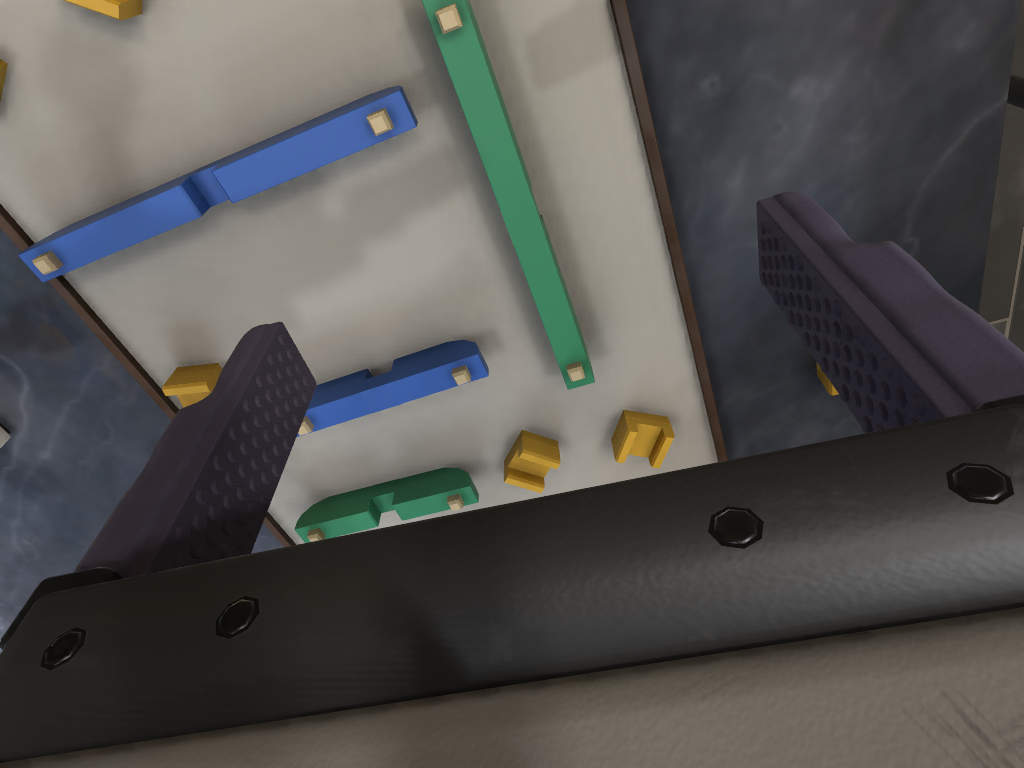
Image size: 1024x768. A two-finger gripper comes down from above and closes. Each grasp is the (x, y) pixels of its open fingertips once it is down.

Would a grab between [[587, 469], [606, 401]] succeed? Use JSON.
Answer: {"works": false, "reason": "slips"}

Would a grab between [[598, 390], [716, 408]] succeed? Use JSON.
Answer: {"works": false, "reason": "misses"}

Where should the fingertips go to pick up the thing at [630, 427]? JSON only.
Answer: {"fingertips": [[600, 426], [677, 439]]}

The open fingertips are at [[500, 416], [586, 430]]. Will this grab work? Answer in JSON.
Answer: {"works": false, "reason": "slips"}

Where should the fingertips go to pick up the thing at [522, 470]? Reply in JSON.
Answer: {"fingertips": [[496, 444], [565, 464]]}

